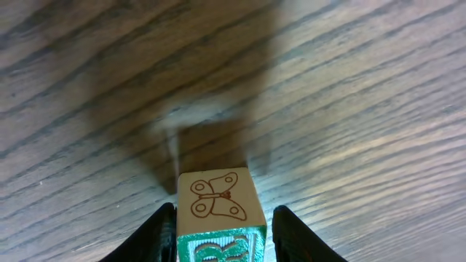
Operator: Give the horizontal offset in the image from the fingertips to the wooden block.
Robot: left: 0.3 cm
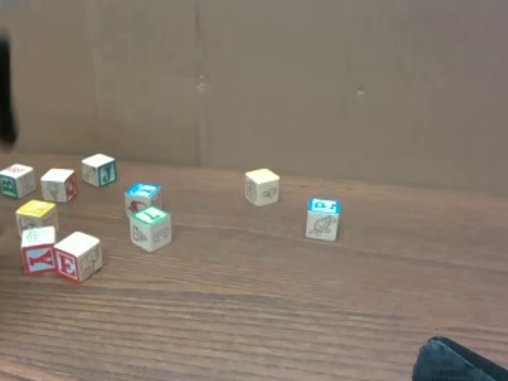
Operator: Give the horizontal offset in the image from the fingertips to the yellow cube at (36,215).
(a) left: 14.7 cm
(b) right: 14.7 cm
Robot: a
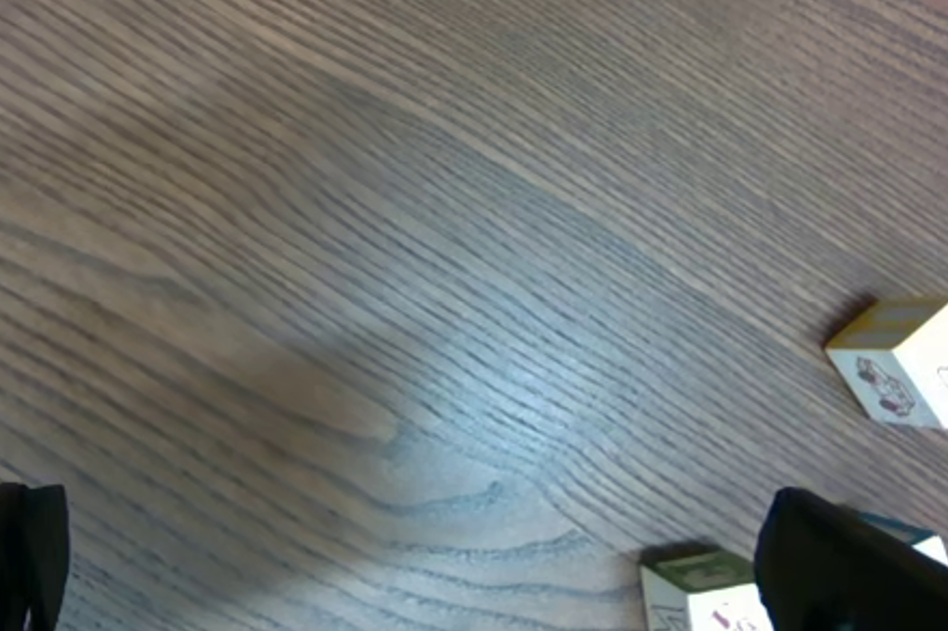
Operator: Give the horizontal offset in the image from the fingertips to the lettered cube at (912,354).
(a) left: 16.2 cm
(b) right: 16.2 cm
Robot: b
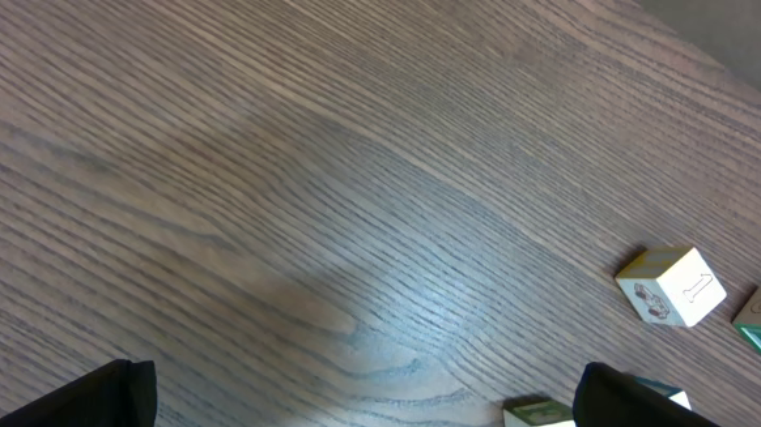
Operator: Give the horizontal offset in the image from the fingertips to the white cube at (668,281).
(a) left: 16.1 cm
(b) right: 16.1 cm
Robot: b
